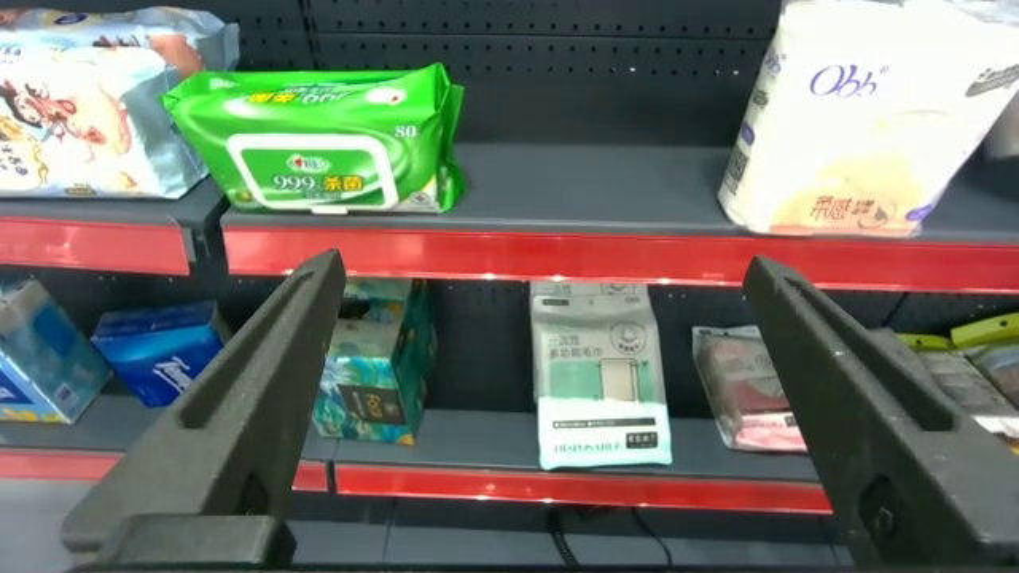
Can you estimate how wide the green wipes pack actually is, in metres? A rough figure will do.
Approx. 0.10 m
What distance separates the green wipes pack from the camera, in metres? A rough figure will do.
Approx. 0.36 m
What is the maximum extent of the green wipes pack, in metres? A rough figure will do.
Approx. 0.18 m
